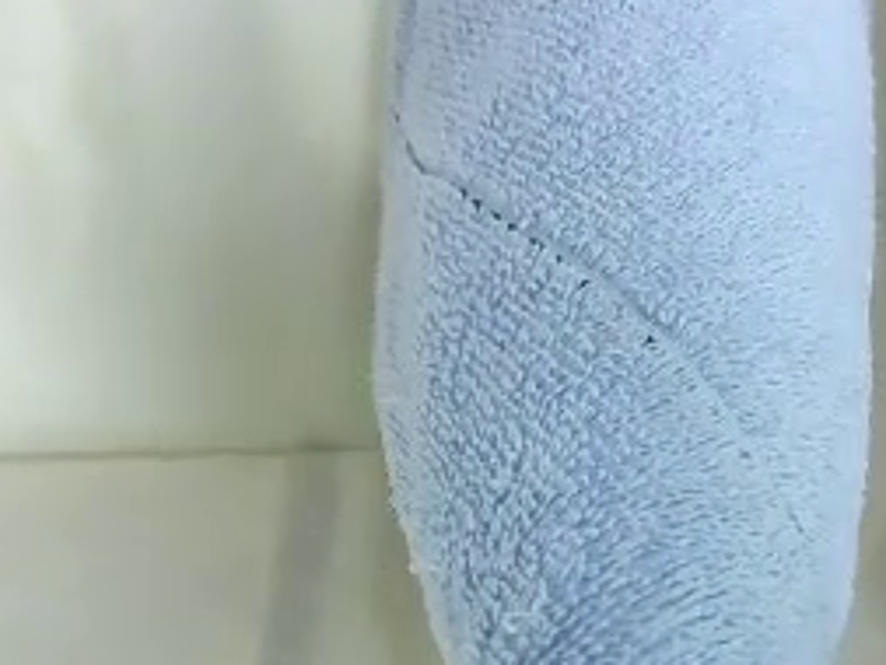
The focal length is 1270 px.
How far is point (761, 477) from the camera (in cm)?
11.8
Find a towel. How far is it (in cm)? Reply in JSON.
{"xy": [625, 201], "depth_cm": 12.1}
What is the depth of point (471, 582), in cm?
12.1
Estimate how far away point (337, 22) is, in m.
0.28
